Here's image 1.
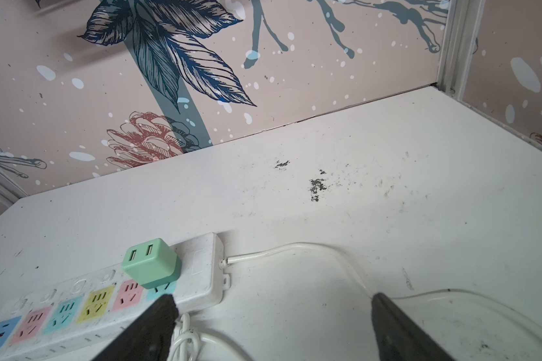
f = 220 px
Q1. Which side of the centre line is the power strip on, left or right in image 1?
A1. left

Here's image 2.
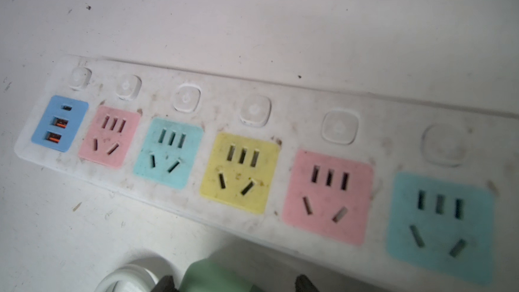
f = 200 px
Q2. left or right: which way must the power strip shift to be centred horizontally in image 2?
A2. left

